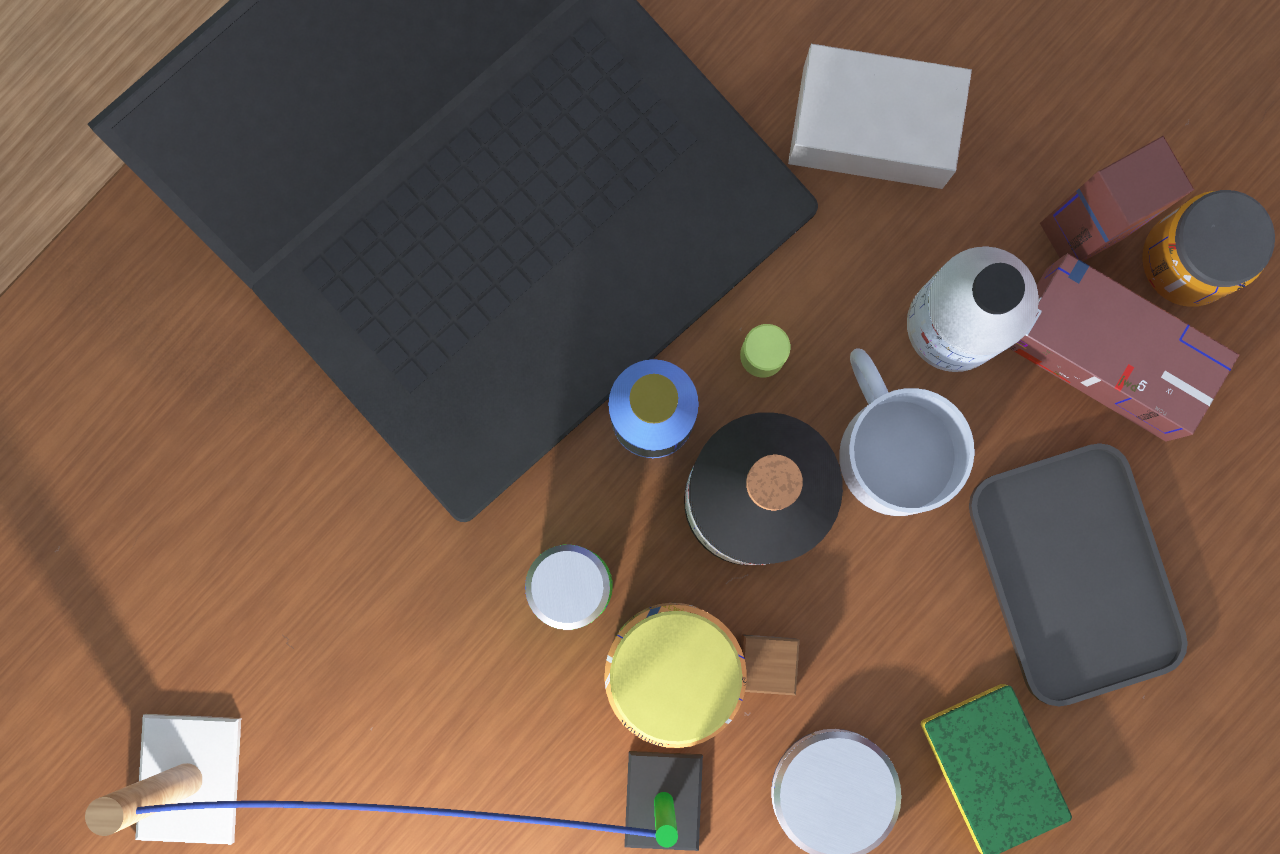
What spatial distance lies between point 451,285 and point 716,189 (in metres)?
0.193

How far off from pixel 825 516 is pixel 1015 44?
0.443 metres

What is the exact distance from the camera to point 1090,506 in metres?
1.513

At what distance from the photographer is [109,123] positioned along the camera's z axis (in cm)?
134.7

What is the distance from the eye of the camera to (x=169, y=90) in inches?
53.48

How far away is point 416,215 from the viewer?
1.517 metres

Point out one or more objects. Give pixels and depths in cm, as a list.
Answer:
- cylinder [765, 350]: 146.7 cm
- cube [770, 664]: 147.2 cm

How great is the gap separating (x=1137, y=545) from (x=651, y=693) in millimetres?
372

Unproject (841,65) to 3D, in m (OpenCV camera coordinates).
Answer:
(0.134, -0.240, 1.467)

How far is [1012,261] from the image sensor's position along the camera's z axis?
4.530 ft

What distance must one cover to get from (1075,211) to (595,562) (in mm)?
384

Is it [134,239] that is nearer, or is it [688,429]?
[688,429]

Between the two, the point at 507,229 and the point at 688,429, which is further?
the point at 507,229

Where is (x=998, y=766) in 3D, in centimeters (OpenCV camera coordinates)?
(23.9, 22.6, 147.6)

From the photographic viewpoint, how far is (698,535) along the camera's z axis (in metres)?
1.431

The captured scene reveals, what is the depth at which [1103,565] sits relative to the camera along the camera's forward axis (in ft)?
4.955

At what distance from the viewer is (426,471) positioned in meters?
1.506
